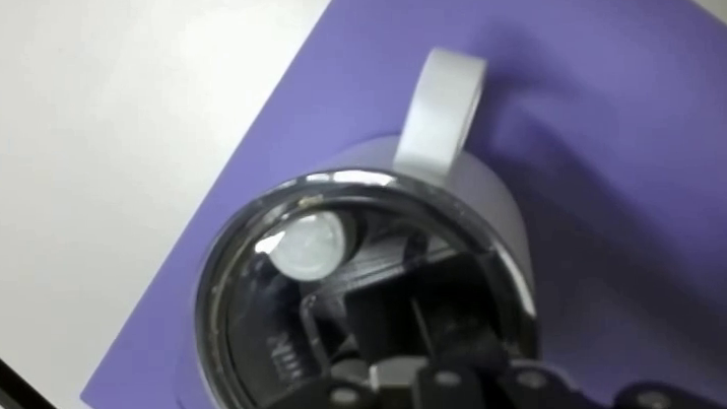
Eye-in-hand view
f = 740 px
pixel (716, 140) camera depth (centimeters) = 24.9
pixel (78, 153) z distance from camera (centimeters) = 29.4
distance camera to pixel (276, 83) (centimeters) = 27.4
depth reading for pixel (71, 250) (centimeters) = 30.3
